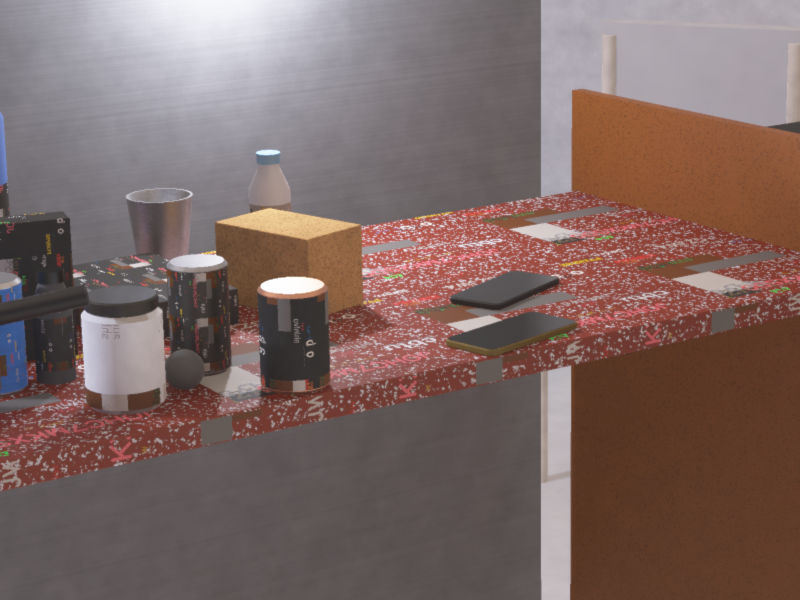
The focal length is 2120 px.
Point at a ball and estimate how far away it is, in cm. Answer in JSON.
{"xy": [184, 369], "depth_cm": 222.1}
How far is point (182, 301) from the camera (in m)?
2.267
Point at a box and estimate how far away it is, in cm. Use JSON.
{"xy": [292, 254], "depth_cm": 249.2}
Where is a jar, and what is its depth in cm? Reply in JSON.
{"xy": [123, 350], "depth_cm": 214.3}
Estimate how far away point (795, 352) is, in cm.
281.5
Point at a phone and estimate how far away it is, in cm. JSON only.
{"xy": [511, 333], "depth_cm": 240.0}
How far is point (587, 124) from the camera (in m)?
3.112
